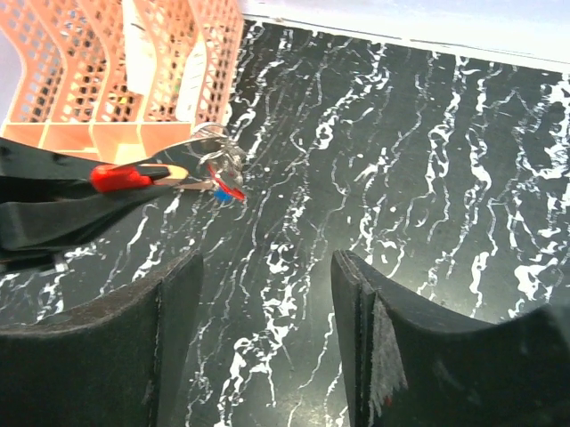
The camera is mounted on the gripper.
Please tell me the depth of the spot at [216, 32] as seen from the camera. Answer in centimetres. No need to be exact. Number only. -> 52
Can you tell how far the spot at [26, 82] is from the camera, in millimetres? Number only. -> 566
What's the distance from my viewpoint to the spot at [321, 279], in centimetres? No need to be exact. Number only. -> 46
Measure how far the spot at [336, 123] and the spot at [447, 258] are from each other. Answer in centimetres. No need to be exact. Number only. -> 24
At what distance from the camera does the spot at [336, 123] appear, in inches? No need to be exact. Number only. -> 20
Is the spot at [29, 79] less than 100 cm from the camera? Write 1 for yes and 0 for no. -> 1
